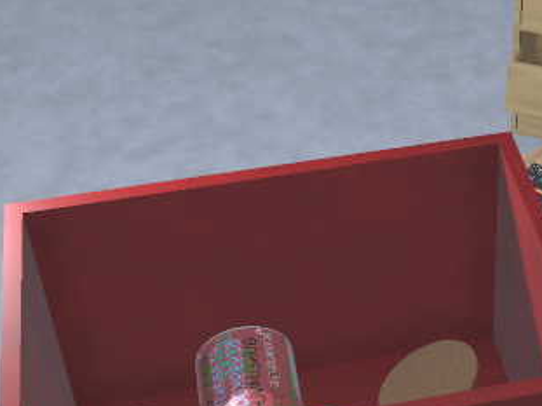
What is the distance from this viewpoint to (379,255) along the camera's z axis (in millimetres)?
1069

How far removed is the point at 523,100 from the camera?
2581mm

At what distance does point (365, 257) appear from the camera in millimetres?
1068

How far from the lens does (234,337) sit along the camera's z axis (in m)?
1.000

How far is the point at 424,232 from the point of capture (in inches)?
41.72

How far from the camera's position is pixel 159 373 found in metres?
1.123

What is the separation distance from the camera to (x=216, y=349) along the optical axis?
0.999 m

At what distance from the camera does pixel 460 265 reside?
1.089 m
